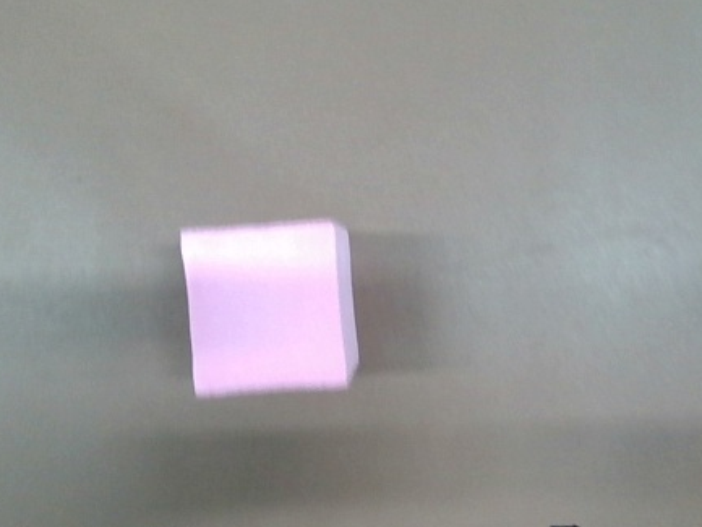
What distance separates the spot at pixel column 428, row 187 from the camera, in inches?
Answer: 11.7 in
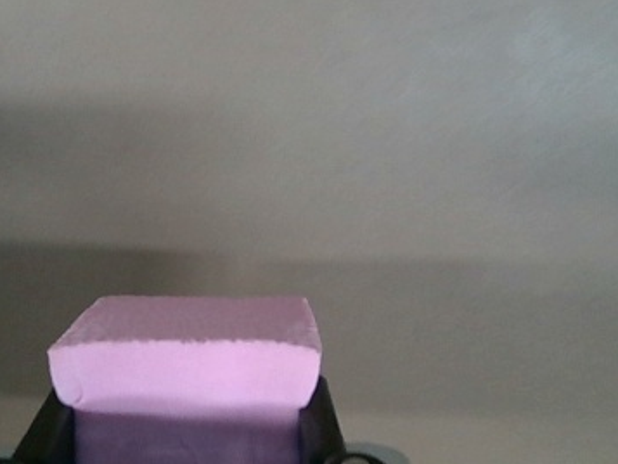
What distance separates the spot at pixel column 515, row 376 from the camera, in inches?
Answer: 11.7 in
